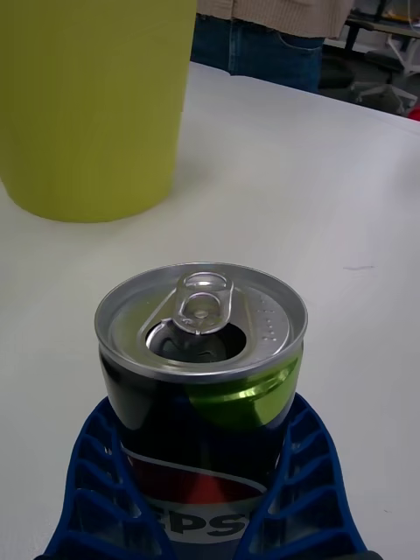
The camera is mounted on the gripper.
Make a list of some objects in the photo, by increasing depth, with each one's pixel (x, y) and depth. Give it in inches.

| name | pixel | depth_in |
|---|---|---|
| yellow-green bucket | [92, 92] | 8.4 |
| black office chair | [383, 60] | 121.4 |

